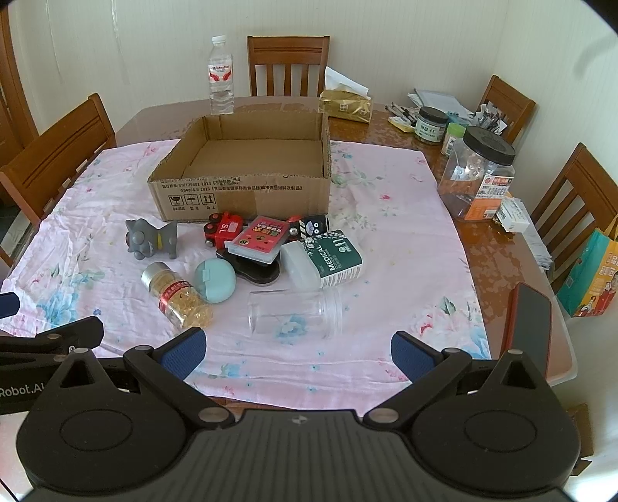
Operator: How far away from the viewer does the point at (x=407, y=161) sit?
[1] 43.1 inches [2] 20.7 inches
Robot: [2] 20.7 inches
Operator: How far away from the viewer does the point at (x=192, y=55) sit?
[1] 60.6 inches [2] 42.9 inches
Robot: [2] 42.9 inches
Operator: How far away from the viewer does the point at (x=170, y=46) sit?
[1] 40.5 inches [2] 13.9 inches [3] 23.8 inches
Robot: [1] 40.5 inches
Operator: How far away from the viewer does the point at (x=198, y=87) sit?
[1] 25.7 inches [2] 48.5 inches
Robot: [2] 48.5 inches
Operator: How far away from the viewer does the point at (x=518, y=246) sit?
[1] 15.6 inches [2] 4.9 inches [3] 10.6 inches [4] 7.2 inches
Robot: [1] 15.6 inches
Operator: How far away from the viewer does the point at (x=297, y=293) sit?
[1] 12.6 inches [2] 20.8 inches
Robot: [1] 12.6 inches
